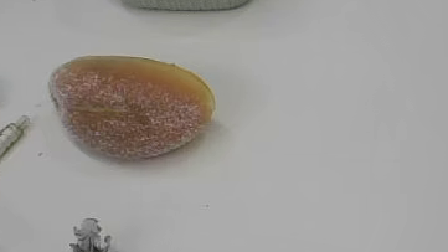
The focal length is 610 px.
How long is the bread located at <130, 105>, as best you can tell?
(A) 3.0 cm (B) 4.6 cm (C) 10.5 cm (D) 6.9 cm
C
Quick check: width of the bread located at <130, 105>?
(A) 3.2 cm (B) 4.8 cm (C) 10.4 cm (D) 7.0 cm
D
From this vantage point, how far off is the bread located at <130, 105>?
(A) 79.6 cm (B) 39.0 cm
B
